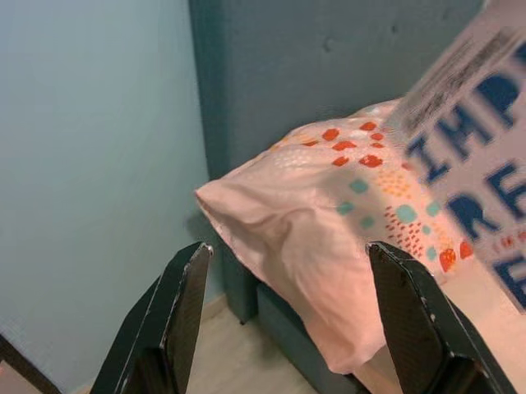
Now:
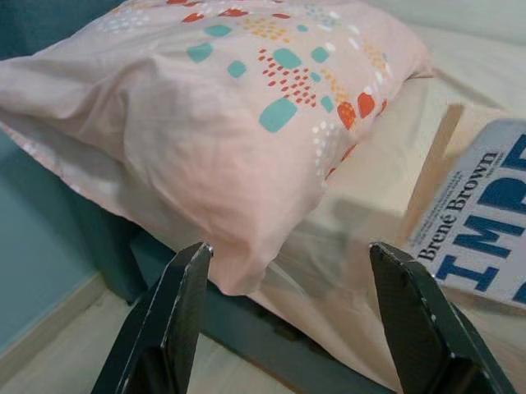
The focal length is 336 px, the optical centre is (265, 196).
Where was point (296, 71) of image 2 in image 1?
[411, 225]
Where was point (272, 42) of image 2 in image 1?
[397, 199]
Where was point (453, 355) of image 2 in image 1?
on the gripper
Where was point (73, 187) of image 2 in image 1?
[238, 256]
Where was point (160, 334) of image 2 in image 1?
on the gripper
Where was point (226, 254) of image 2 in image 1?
[335, 341]
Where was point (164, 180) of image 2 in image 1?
[304, 282]
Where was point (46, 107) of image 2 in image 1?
[238, 214]
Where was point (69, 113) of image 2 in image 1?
[251, 221]
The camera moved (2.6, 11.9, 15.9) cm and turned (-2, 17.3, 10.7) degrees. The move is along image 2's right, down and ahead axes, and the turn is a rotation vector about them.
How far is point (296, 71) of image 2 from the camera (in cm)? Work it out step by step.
Match in image 1: (411, 225)
Lens distortion: small
With the camera's turn undone = (411, 225) rotated by (2, -17.3, -10.7) degrees = (303, 195)
Disparity in y = 195 - 71 = 124 px
Pixels from centre = 195 - 196 = -1 px
Depth = (focal length * move down - pixels from centre * move ahead) / disparity = (336 * 11.9 - (-1) * 15.9) / 124 = (3998.4 - (-15.9)) / 124 = 4014.3 / 124 = 32.4 cm
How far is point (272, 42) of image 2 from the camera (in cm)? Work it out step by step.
Match in image 1: (397, 199)
Lens distortion: small
With the camera's turn undone = (397, 199) rotated by (2, -17.3, -10.7) degrees = (287, 174)
Disparity in y = 174 - 42 = 132 px
Pixels from centre = 174 - 196 = -22 px
Depth = (focal length * move down - pixels from centre * move ahead) / disparity = (336 * 11.9 - (-22) * 15.9) / 132 = (3998.4 - (-349.8)) / 132 = 4348.2 / 132 = 32.9 cm
